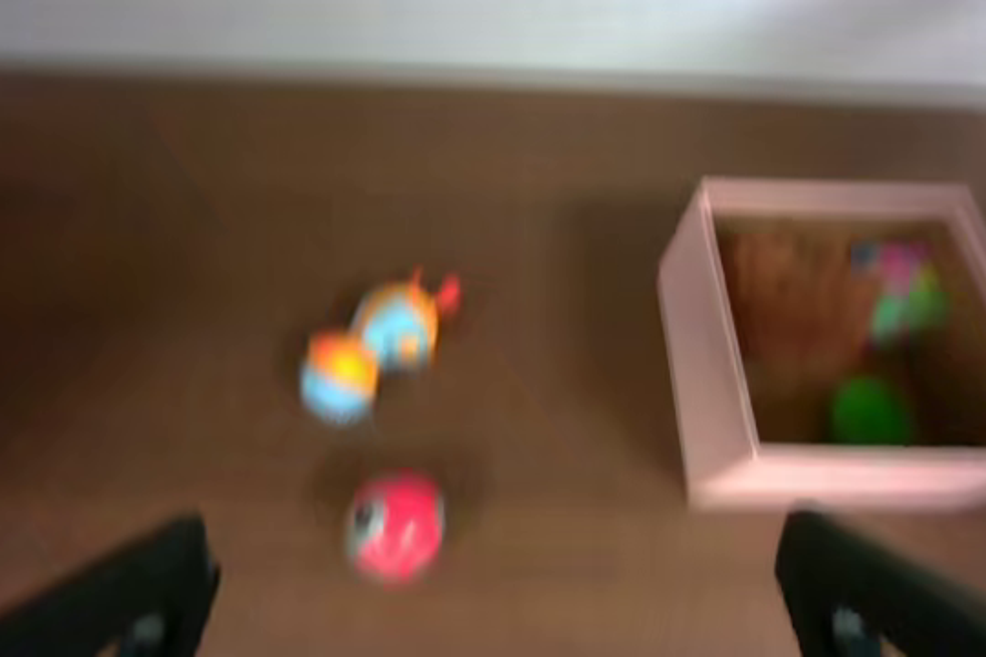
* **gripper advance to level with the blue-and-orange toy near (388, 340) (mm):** 292
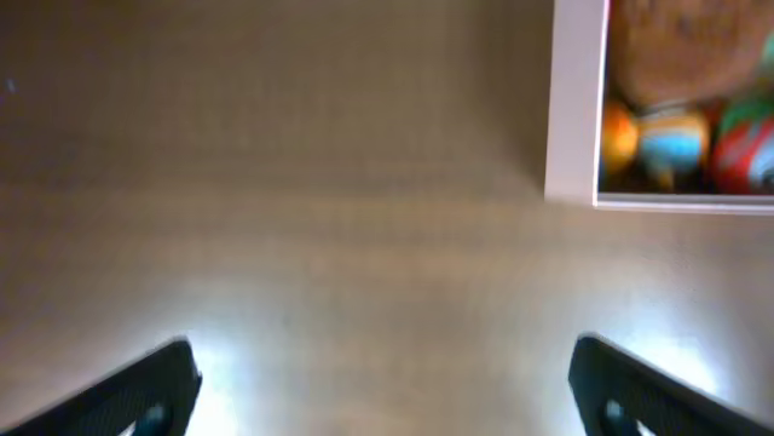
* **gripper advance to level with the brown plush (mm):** 226
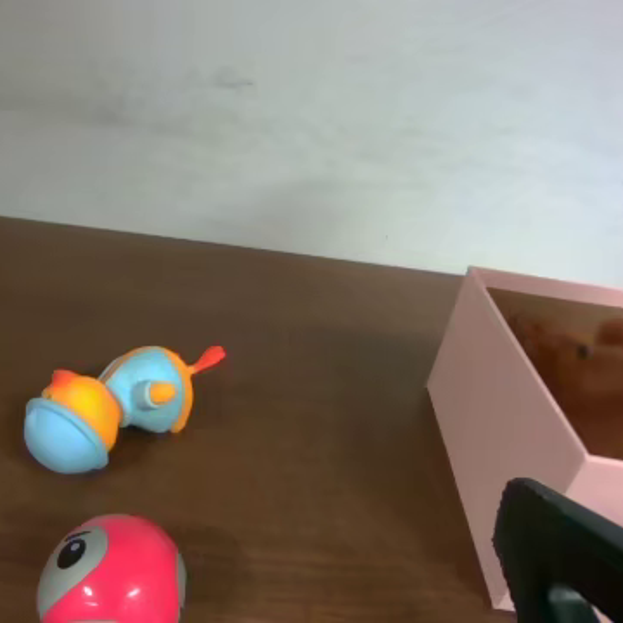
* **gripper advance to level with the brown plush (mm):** 202
